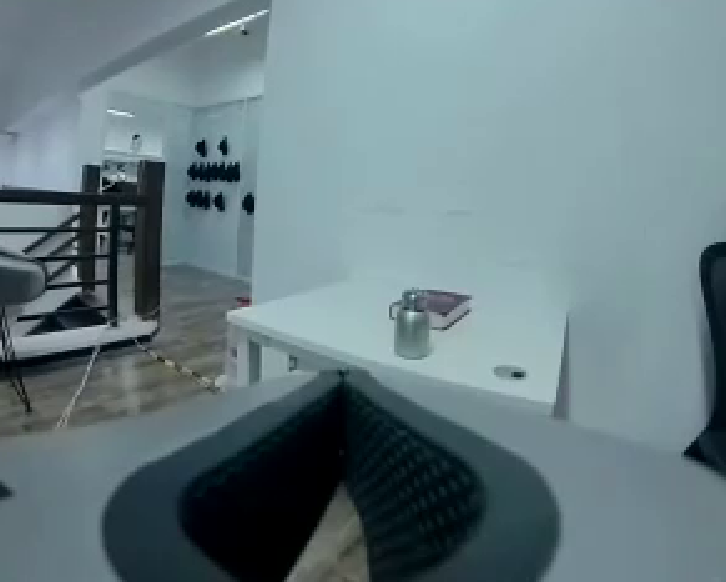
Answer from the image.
Measured from the camera, the surface at 133,370 is 7.2 feet away.
Of the surface at 185,368 and the surface at 555,76, the one farther from the camera is the surface at 185,368.
From where the picture was taken, the surface at 88,201 is about 6.6 feet away.
The real-world distance between the surface at 637,83 and the surface at 225,263 is approximately 16.0 feet.
